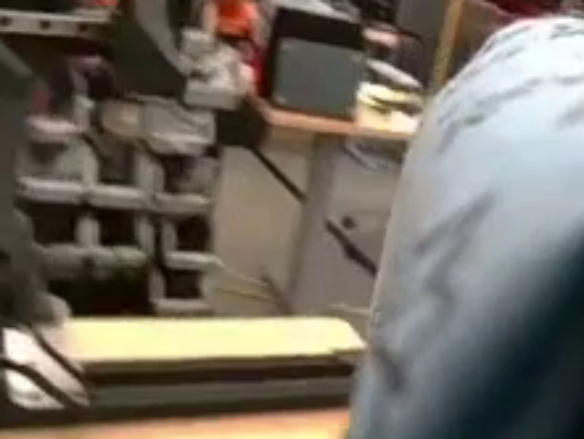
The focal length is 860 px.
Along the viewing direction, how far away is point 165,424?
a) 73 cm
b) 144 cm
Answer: a
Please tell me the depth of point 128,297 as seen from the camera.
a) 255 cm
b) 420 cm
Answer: a
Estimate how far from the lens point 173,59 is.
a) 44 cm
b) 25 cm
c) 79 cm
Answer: a
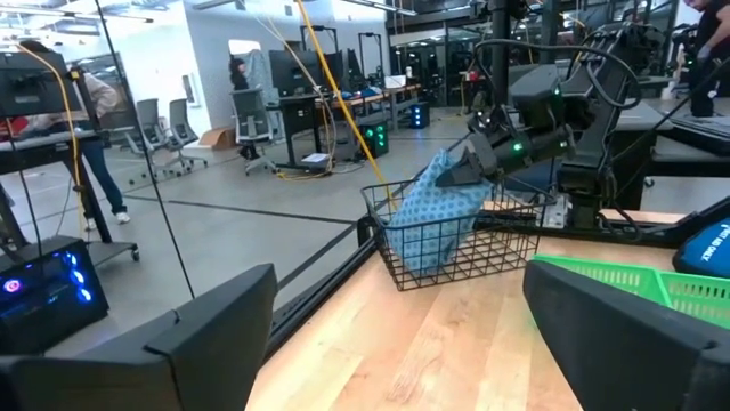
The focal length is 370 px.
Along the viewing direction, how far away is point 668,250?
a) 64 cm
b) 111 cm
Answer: a
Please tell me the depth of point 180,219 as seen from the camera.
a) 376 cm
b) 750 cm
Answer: a
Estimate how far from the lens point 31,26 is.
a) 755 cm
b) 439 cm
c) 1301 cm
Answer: b
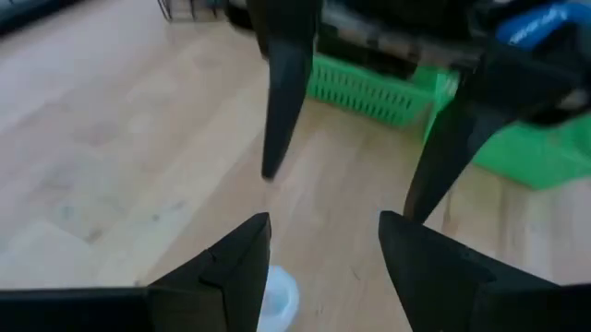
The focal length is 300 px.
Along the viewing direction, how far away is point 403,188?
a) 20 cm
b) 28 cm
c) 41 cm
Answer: b
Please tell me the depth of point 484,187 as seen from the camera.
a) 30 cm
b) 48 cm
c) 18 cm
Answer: a
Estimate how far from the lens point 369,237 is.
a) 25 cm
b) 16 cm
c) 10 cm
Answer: a
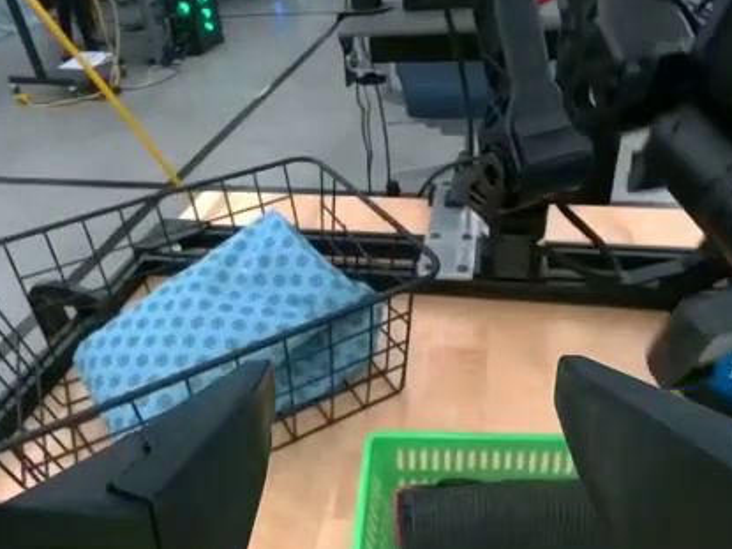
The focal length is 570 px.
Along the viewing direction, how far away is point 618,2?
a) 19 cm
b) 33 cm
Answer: b
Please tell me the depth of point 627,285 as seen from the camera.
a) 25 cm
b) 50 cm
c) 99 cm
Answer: b
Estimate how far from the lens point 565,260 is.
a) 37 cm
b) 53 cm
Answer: b
